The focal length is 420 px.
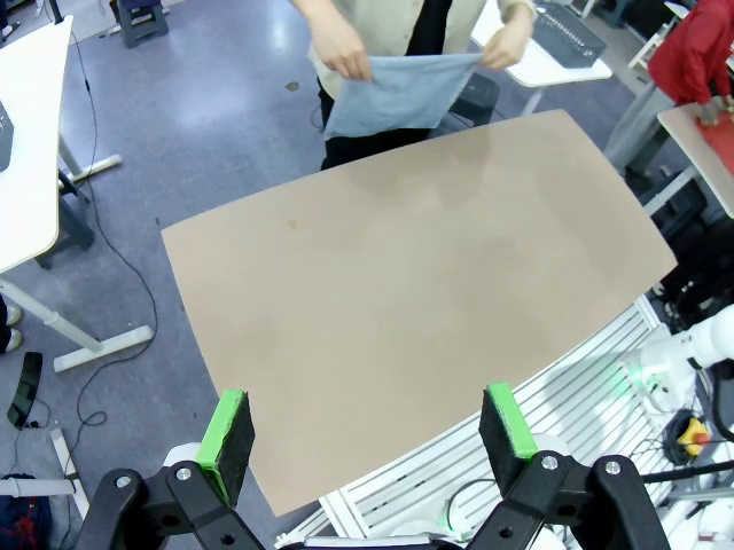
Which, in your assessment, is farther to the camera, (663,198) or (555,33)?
(663,198)

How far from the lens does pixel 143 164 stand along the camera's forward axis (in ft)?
6.214

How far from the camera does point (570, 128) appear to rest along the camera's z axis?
1.103 meters

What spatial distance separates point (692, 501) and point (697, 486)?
1.82 inches

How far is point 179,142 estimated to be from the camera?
1.974 metres

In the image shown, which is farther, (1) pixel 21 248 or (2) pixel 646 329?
(2) pixel 646 329

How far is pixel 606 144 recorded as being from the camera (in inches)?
96.99

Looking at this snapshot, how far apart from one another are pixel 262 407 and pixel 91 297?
1.392 metres

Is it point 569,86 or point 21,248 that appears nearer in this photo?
point 21,248

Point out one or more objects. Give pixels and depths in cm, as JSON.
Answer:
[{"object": "towel", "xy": [396, 92], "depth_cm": 79.4}]

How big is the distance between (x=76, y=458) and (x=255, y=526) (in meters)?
0.798

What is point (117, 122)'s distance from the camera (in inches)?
78.55

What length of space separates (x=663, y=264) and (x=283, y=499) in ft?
3.593

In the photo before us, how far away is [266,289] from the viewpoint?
0.767 metres

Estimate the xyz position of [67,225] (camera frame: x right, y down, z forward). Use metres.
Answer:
(-1.301, -0.249, 1.482)

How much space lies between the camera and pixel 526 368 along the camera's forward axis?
772mm

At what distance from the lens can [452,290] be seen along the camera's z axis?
0.820 meters

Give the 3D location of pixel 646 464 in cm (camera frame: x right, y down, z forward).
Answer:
(74.3, 48.3, 84.5)
